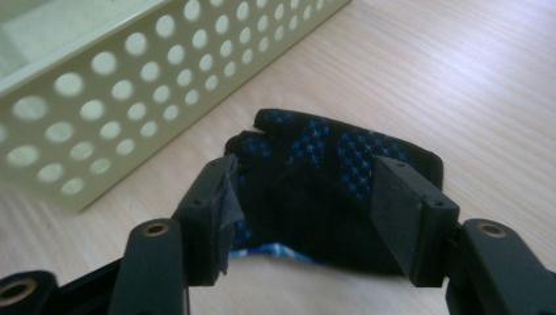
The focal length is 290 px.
Q1. I'm trying to tell which is farther from the camera, the point at (x=533, y=43) or the black glove at (x=328, y=190).
A1. point at (x=533, y=43)

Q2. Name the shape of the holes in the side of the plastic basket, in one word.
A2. Round

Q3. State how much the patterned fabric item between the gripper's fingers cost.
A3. I can't tell its price from a photo.

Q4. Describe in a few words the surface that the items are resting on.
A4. A light wood-grain tabletop

Q5. how much farther is the point at (x=479, y=206) compared to the point at (x=41, y=131)
[meters] Just the number.
A5. 0.044

Q6. Report the point-to-point distance between the point at (x=533, y=43) and the black glove at (x=328, y=190). [meters] Just the number.
A6. 0.204

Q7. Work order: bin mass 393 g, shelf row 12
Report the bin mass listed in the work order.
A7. The bin mass listed is 393 g.

